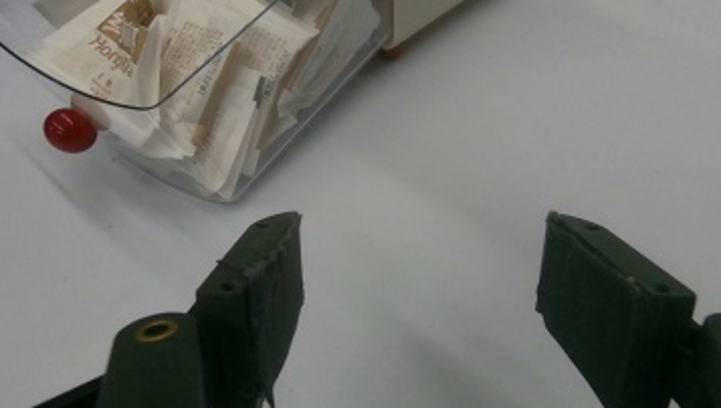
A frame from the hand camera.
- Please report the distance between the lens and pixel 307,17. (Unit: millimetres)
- 177 millimetres.
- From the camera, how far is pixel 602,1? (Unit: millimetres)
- 272 millimetres.
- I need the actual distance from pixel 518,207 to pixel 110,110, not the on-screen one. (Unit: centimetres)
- 16.4 centimetres.
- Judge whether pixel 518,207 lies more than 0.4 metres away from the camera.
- No.
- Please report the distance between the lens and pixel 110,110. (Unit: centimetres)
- 17.1 centimetres.
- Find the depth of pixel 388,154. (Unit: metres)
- 0.200 metres.
